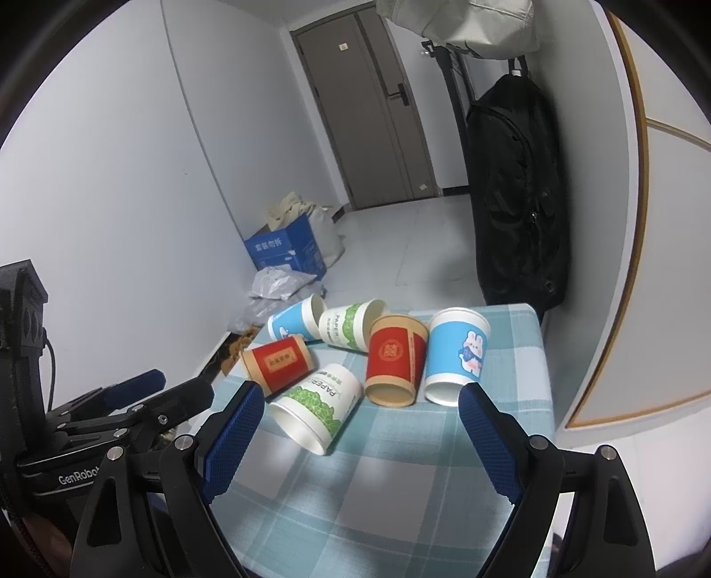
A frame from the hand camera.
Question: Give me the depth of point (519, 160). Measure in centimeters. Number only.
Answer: 28.3

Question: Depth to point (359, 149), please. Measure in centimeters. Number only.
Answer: 214.3

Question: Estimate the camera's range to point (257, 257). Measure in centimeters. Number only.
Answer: 134.8

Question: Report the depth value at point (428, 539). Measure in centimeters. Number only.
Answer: 15.2

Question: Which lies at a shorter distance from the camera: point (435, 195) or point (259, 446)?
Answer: point (259, 446)

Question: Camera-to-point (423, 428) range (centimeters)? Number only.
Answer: 24.2

